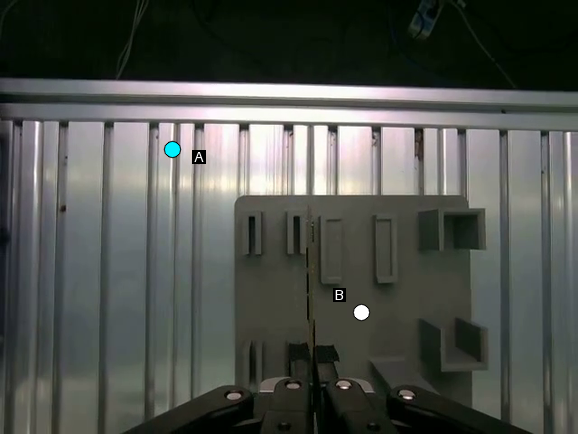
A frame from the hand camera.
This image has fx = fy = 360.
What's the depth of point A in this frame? 31.8 centimeters
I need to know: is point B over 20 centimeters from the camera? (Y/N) Y
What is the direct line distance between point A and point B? 22.0 centimeters
